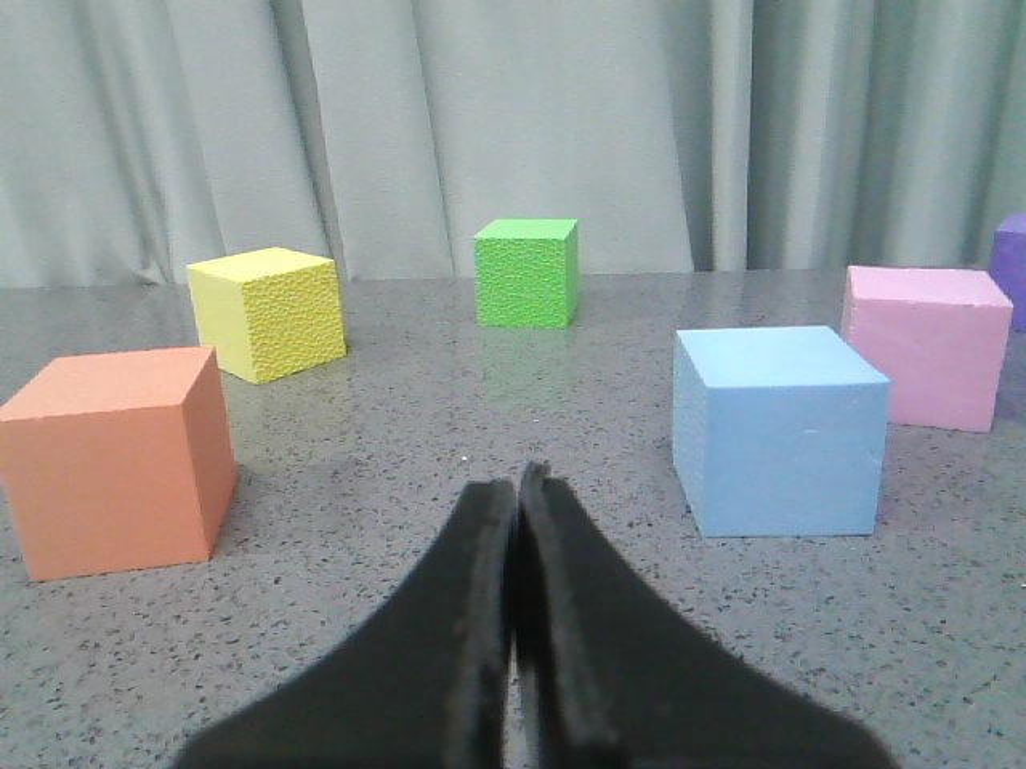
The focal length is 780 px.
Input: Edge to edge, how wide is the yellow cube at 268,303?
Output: It measures about 8 cm.
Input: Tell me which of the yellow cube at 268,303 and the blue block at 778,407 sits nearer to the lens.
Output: the blue block
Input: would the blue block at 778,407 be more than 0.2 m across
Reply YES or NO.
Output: NO
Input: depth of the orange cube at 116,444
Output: About 27 cm.
